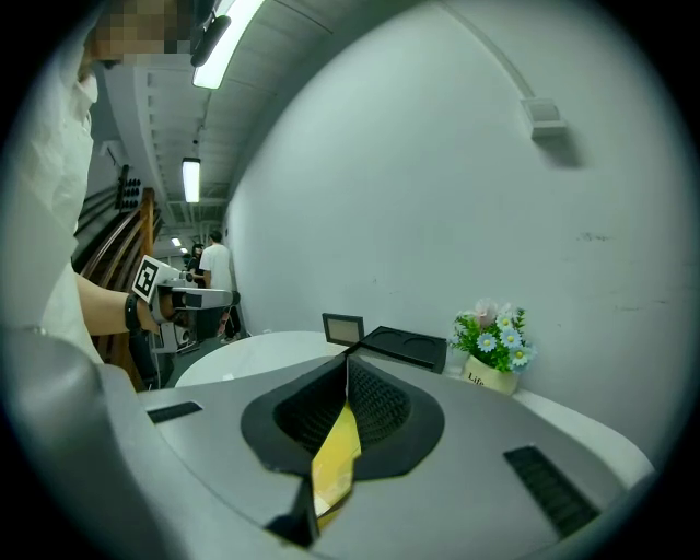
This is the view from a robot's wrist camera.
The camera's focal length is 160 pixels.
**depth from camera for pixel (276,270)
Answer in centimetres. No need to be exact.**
approx. 112 centimeters

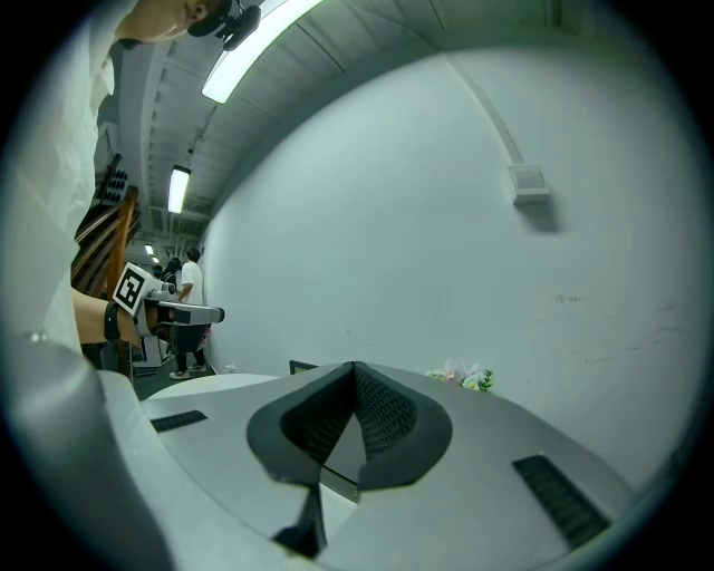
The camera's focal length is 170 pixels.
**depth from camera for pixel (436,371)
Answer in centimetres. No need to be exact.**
approx. 34 centimeters

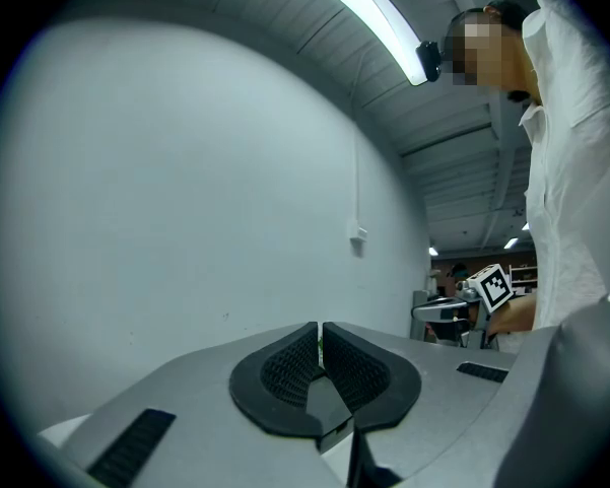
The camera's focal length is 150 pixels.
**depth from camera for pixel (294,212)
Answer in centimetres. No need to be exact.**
approx. 54 centimeters

